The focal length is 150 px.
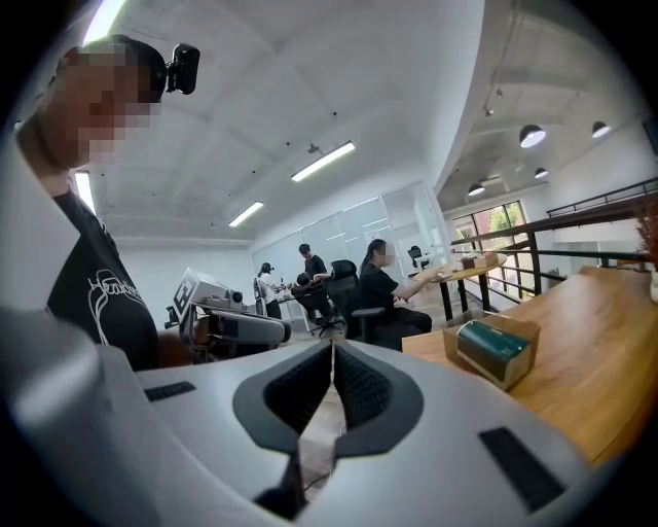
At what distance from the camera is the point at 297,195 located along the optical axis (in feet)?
14.639

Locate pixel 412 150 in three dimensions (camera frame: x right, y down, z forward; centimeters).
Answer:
(197.3, -274.1, 303.1)

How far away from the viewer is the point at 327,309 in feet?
9.689

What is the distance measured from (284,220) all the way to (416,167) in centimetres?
401.4

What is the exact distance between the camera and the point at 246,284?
513.4 cm

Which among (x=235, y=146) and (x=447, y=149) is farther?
(x=235, y=146)

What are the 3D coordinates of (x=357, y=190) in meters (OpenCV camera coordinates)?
(0.668, -1.876, 3.756)

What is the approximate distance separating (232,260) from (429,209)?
6.149m

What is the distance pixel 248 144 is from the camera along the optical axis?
2.622 m

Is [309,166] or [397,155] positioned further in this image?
[397,155]

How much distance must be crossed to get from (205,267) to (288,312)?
3093mm

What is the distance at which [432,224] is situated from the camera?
10.350ft

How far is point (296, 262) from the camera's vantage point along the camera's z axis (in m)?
4.660

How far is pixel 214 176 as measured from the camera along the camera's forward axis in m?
3.085

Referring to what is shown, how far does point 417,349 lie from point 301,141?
404.6 cm

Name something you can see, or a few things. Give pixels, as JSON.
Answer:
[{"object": "holder", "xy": [497, 350]}]

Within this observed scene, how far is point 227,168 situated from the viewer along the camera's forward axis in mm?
3030

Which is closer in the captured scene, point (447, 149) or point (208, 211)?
point (447, 149)
